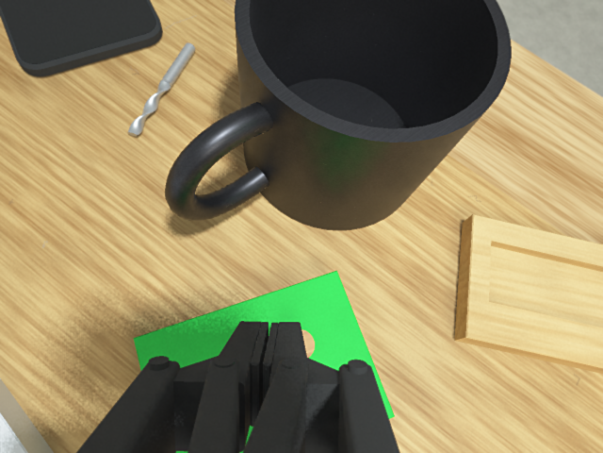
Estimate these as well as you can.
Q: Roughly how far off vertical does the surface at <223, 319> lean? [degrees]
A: 90
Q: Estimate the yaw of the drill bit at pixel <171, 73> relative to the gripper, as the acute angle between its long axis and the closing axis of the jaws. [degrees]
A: 69
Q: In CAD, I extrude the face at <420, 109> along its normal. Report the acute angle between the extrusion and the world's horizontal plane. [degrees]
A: 2
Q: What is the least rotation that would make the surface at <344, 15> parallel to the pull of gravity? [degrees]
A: 2
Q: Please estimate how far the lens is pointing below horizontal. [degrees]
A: 68
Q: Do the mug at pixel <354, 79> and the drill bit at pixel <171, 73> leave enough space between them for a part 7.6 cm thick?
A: No
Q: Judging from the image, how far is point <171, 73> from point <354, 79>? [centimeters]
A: 9.2
